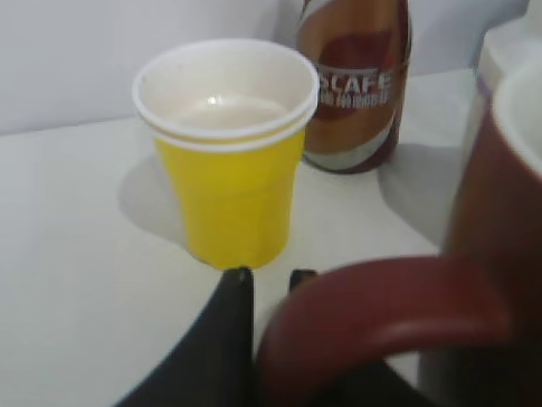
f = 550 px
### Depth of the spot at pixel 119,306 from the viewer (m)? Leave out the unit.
0.234

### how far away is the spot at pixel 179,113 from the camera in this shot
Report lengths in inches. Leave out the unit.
9.1

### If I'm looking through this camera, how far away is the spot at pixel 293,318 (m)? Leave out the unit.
0.076

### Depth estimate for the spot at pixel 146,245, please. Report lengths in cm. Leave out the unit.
26.1

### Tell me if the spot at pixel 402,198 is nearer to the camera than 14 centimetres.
no

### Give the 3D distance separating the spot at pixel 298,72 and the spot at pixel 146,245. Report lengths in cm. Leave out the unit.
10.8

